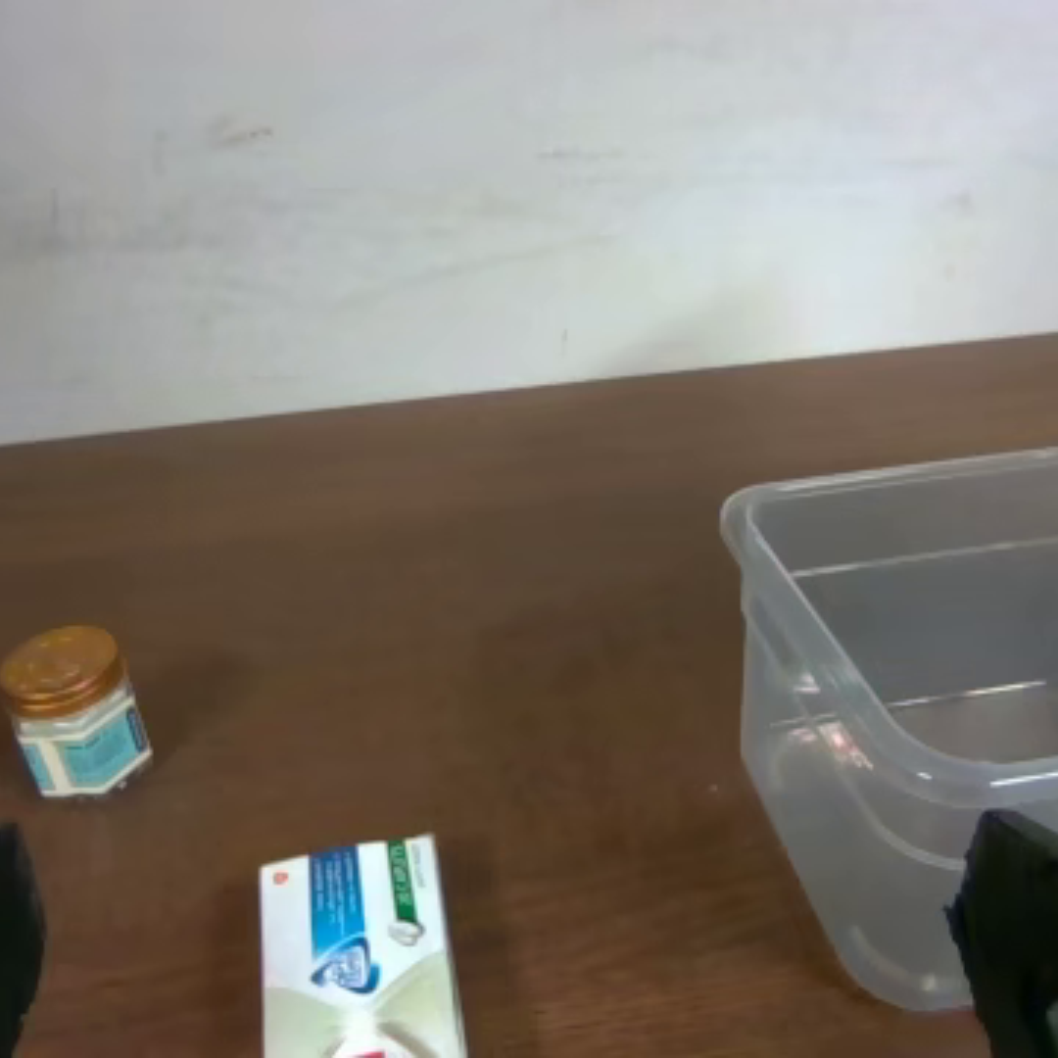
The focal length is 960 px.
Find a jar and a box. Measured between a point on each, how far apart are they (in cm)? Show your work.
Jar: at (72, 703), depth ≈ 31.8 cm
Box: at (360, 953), depth ≈ 24.9 cm
Gap across the image ≈ 12.0 cm
Depth gap = 31.8 - 24.9 = 6.9 cm
Total distance = sqrt(gap across the image^2 + depth gap^2) = sqrt(12.0^2 + 6.9^2) = 13.8 cm
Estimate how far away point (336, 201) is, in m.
0.57
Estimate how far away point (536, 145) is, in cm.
57.2
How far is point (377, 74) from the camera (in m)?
0.54
